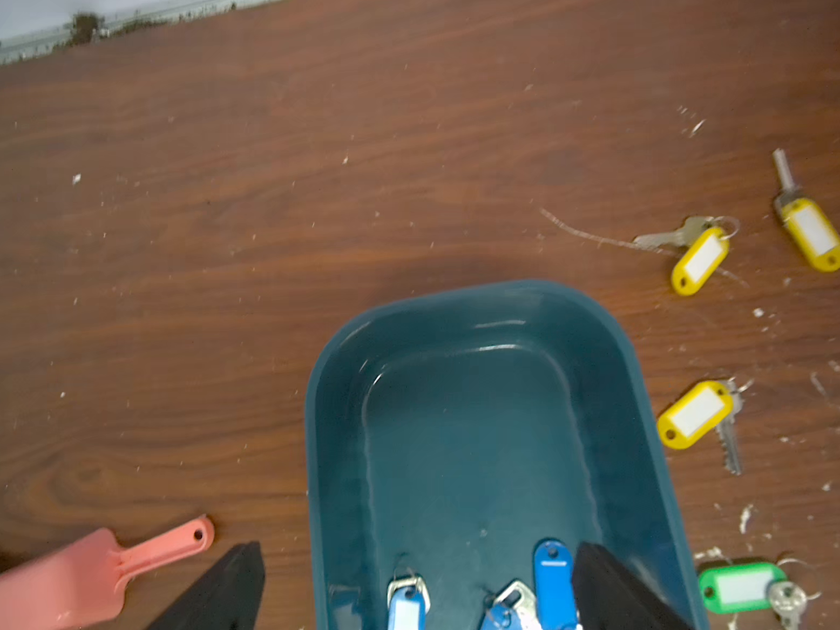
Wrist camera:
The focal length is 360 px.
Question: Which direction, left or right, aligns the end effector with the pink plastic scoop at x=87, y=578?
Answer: Left.

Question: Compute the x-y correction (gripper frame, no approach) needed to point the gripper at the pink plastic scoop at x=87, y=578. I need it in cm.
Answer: Left: 20.3cm and down: 14.0cm.

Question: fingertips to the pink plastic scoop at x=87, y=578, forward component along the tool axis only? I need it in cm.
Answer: 7.7cm.

